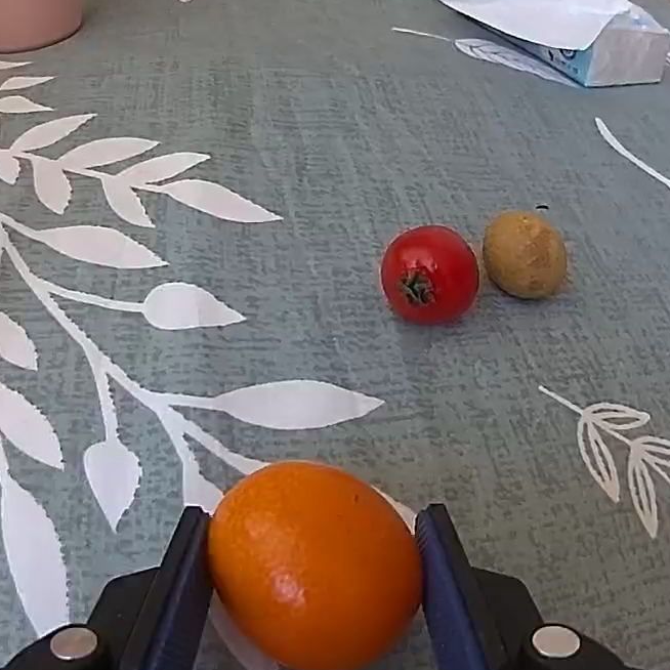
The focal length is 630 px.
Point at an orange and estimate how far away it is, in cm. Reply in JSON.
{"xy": [317, 568], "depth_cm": 9.9}
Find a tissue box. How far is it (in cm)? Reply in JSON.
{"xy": [568, 14], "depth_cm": 29.2}
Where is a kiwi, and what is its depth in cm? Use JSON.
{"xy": [524, 255], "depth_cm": 18.5}
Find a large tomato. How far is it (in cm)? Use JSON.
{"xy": [429, 273], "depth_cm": 17.0}
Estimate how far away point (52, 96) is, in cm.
24.9
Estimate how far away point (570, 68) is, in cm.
32.3
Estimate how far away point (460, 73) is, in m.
0.302
